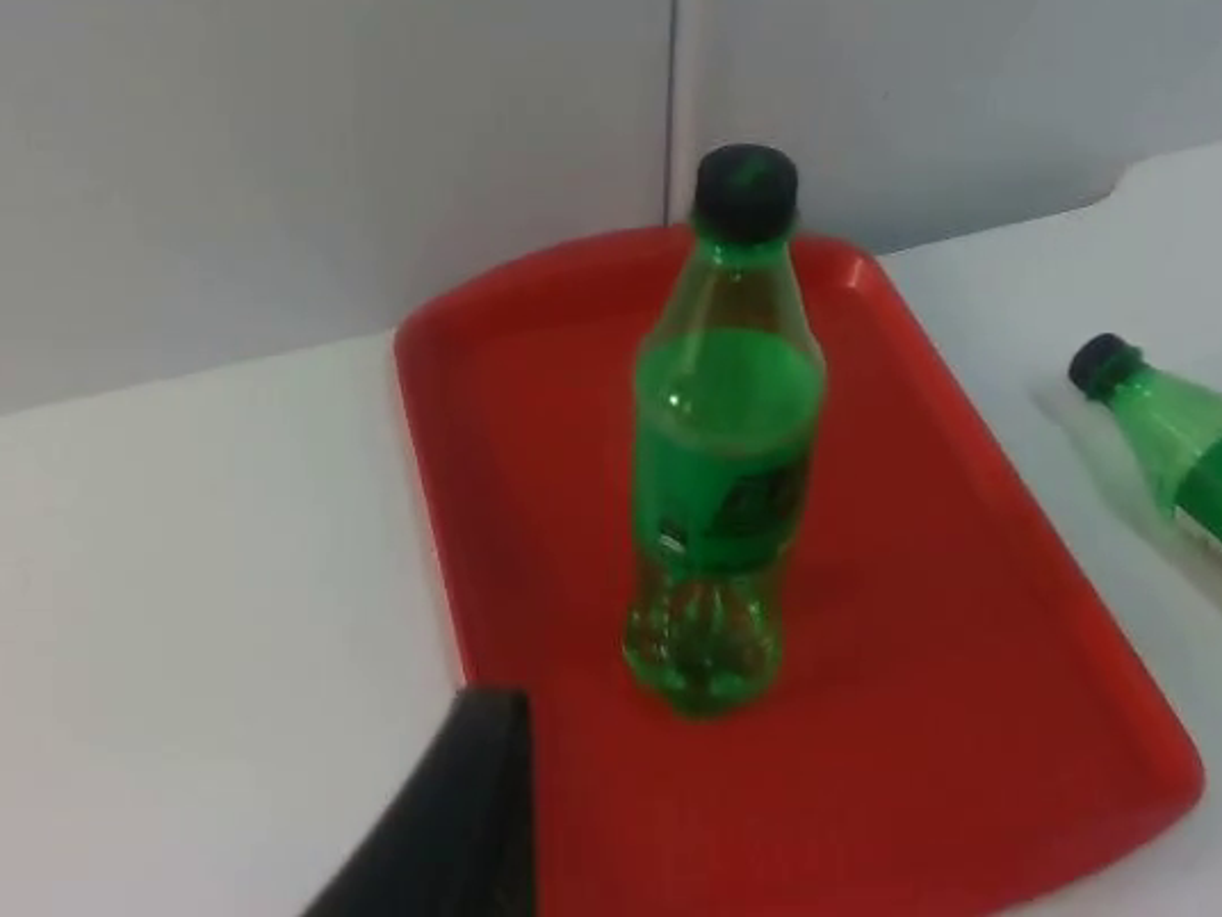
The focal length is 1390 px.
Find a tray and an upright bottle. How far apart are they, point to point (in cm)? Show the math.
Tray: pixel (974, 621), depth ≈ 57.4 cm
Upright bottle: pixel (723, 473), depth ≈ 43.8 cm
Difference in the image plane ≈ 13.5 cm
Depth difference = 57.4 − 43.8 = 13.6 cm
Distance = √(difference in the image plane² + depth difference²) = √(13.5² + 13.6²) = 19.2 cm
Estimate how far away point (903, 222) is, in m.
0.786
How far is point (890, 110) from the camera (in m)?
0.725
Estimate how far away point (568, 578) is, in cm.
59.3
